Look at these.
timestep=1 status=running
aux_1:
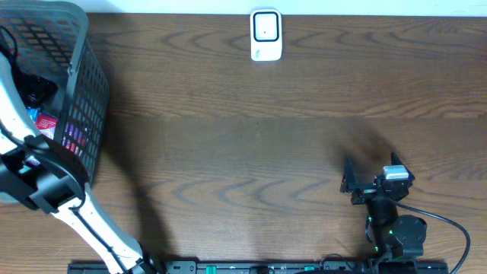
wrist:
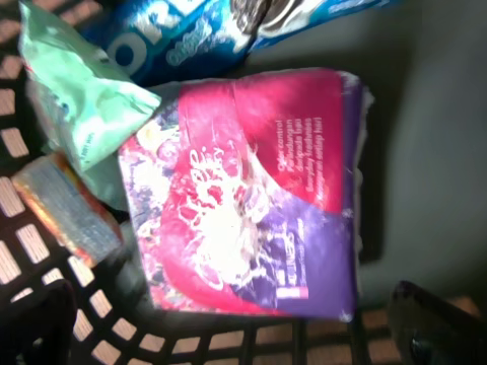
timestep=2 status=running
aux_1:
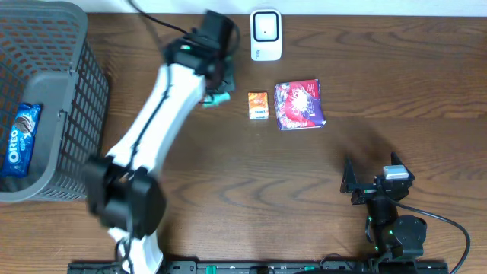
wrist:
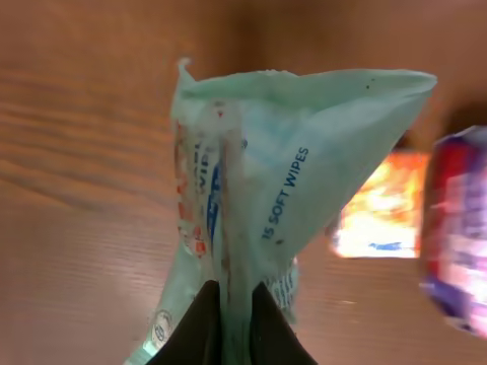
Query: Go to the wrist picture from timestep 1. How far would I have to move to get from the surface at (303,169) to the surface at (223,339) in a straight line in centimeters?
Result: 16
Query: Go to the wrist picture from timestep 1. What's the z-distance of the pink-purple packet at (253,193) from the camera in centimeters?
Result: 16
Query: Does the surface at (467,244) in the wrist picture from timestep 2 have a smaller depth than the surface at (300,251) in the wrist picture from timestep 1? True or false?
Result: false
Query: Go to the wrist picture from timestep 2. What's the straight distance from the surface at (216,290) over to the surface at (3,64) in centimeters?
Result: 23
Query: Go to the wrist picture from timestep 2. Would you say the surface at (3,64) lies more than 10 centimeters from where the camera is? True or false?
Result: true
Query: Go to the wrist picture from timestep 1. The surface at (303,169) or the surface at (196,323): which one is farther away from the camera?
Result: surface at (196,323)
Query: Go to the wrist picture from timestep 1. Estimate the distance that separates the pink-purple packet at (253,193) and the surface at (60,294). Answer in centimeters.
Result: 9
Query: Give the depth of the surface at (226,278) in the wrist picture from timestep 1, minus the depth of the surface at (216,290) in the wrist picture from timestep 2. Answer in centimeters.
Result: 8
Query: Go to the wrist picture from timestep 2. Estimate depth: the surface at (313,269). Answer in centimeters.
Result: 25
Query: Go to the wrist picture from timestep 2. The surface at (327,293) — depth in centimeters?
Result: 26
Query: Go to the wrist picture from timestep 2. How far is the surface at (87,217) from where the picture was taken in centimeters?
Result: 23
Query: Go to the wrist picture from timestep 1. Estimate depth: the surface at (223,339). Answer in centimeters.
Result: 24
